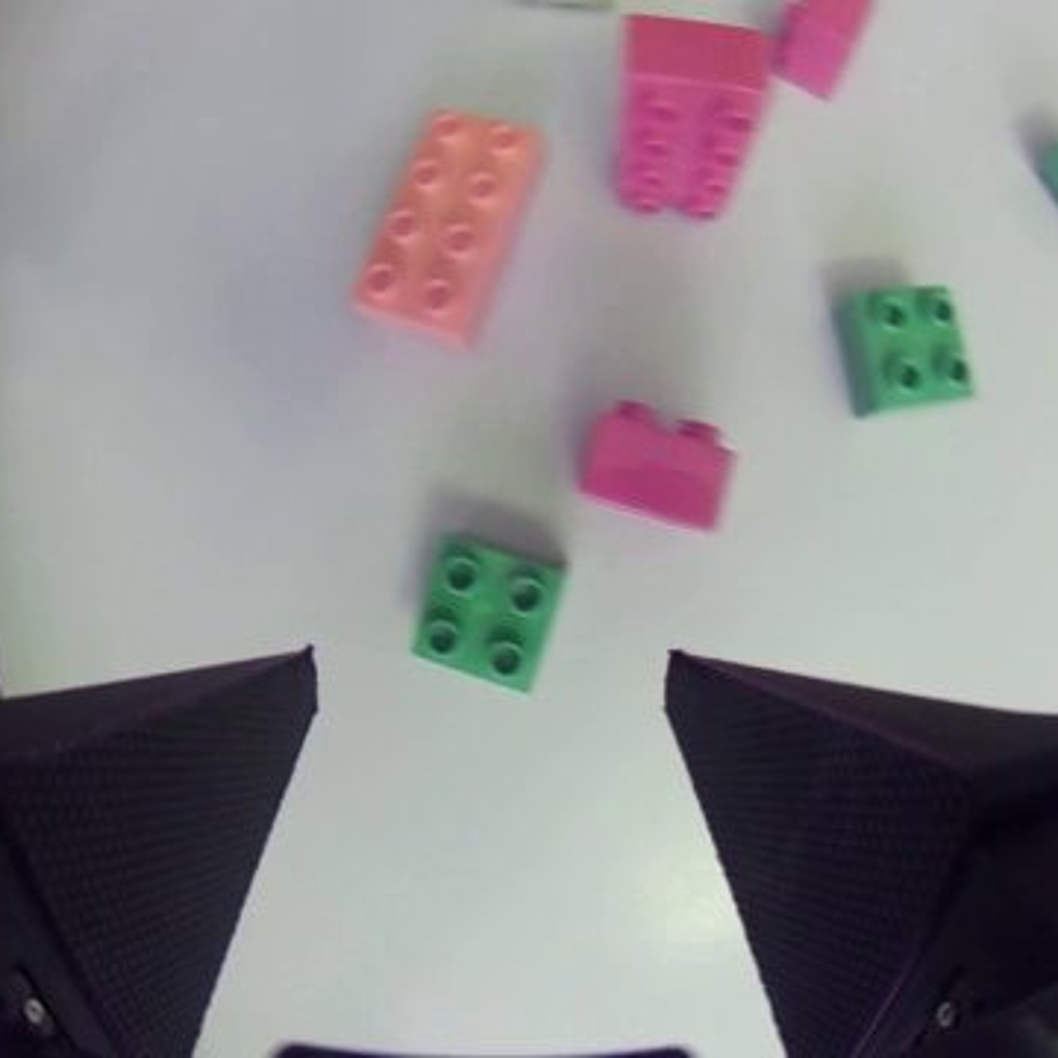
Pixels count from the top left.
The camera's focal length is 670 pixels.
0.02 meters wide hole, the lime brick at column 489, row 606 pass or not no
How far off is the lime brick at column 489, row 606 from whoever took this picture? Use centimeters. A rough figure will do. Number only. 16
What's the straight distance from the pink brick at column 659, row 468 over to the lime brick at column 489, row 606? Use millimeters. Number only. 52
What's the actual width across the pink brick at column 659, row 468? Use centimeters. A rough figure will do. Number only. 2
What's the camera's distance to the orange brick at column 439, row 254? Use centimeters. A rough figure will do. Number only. 16
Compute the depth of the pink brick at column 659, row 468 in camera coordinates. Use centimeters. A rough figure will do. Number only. 14
